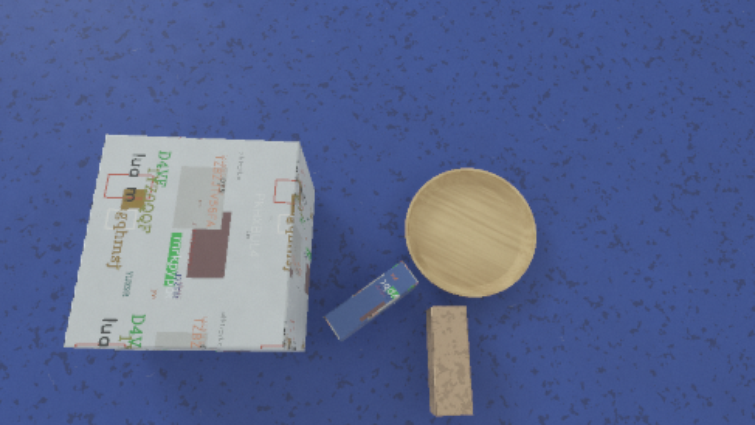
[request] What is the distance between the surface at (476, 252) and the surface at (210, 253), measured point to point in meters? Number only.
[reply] 0.164
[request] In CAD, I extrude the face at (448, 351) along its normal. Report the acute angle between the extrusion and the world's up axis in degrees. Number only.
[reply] 0
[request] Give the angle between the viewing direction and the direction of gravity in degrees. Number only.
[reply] 17
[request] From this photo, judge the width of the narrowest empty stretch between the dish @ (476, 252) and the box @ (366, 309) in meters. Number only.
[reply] 0.008
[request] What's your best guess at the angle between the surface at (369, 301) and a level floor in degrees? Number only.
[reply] 0
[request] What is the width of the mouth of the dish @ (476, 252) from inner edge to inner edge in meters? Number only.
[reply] 0.082
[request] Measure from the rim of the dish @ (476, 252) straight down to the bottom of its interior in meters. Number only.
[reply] 0.010
